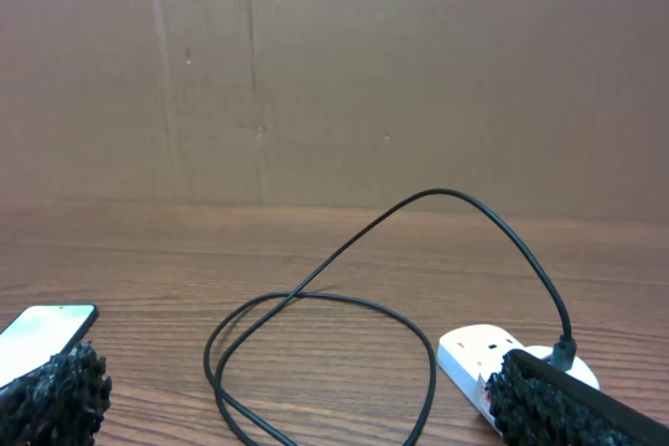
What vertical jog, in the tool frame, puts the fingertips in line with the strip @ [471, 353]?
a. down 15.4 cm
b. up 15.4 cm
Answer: a
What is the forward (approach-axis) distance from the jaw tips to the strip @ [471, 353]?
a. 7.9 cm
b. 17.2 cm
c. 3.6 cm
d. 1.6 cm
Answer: b
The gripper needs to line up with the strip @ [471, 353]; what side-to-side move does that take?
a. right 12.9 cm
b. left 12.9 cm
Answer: a
